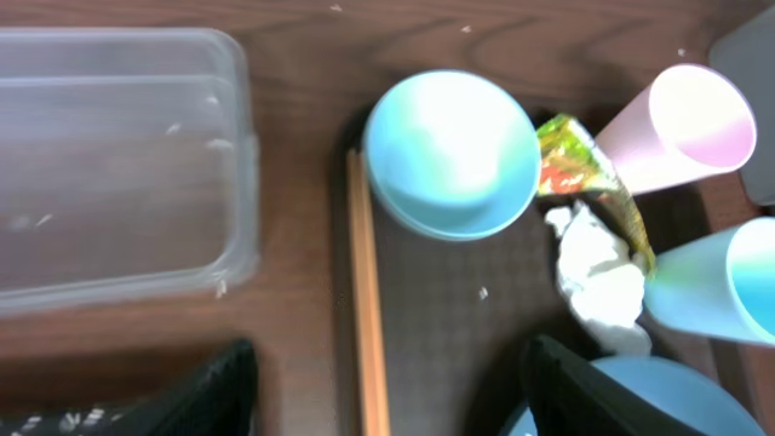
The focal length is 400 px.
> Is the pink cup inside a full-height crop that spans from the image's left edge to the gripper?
no
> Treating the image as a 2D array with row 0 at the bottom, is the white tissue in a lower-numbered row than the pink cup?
yes
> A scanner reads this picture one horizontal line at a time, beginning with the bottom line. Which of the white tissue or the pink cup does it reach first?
the white tissue
